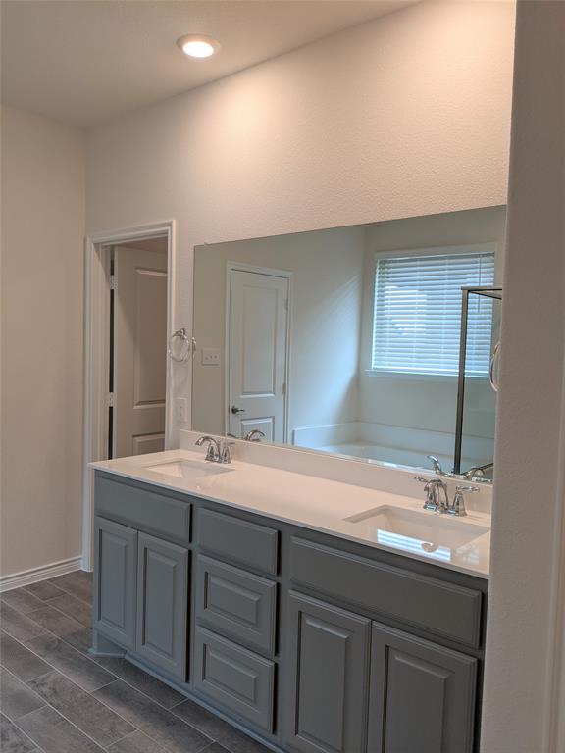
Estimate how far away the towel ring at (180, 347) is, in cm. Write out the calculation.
Edges: (181, 328), (181, 362)
Real size ≈ 18.1 cm
Apparent size = 362 - 328 = 34 px
Focal length ≈ 590 px
Distance = focal length · real size / apparent size = 590 · 18.1 / 34 = 314.1 cm
